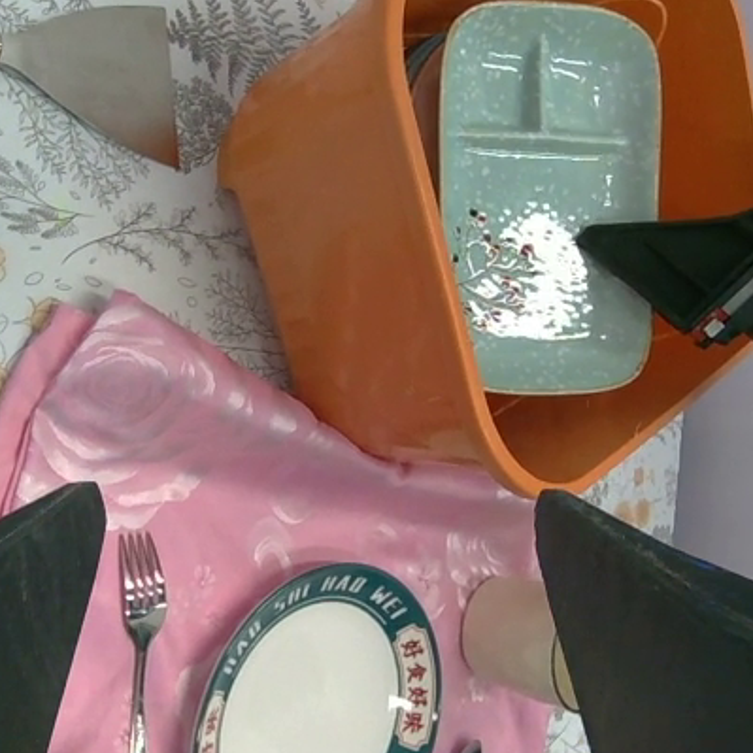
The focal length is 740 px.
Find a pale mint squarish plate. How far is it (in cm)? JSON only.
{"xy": [550, 148], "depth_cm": 42.4}
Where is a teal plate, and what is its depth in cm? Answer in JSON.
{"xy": [319, 714], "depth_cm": 47.0}
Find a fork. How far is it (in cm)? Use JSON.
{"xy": [142, 576], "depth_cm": 39.4}
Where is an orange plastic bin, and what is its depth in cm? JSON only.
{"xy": [323, 163], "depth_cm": 34.8}
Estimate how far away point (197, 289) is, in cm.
42.7
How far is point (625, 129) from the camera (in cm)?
43.1
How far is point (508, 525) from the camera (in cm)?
58.0
